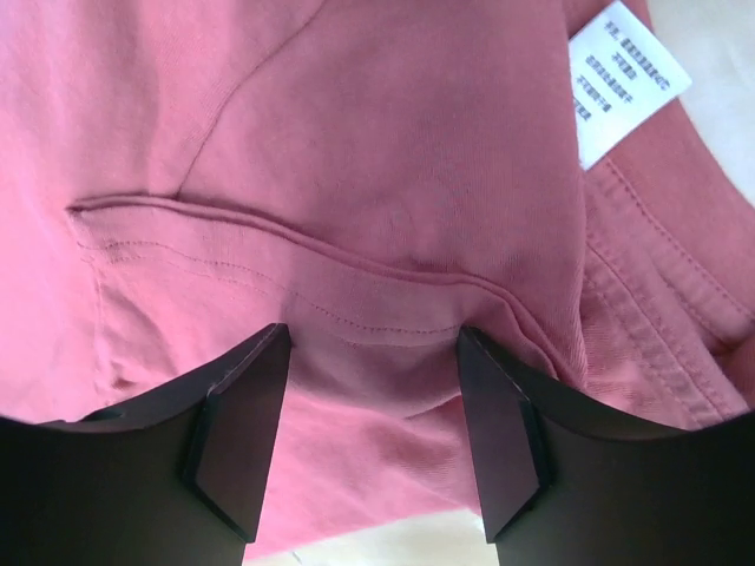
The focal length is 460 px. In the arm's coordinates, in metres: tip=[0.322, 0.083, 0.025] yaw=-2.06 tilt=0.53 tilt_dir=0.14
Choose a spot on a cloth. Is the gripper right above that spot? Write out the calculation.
Cloth: pixel (352, 171)
Spot straight below the gripper: (370, 338)
Error right in the image: about -0.008 m
Error up in the image: about 0.052 m
Image right, in the arm's axes = (cos(yaw), sin(yaw)) = (cos(-2.06), sin(-2.06)) = (-0.470, -0.883)
Image up, in the arm's axes = (-sin(yaw), cos(yaw)) = (0.883, -0.470)
Move = error right * image right + error up * image up = -0.008 * (-0.470, -0.883) + 0.052 * (0.883, -0.470) = (0.050, -0.017) m
Target = tip + move = (0.322, 0.083) + (0.050, -0.017) = (0.372, 0.066) m
Length of the move = sqrt(0.050^2 + (-0.017)^2) = 0.053 m
Lined up (within 0.02 m)? 0.053 >= 0.02, so no
